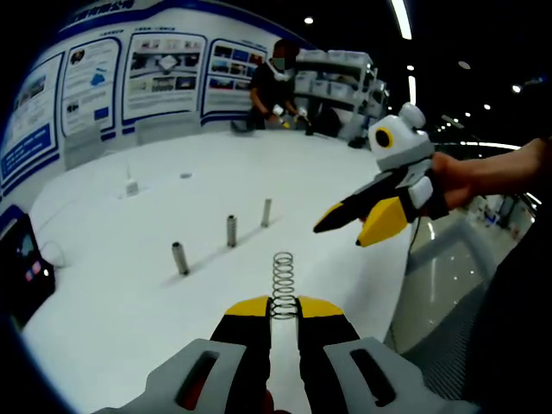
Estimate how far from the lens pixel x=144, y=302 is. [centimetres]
17.2 centimeters
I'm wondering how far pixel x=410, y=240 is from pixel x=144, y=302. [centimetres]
56.8 centimeters
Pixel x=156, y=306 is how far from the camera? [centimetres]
17.4 centimeters
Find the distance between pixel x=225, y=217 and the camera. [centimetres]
35.7 centimeters
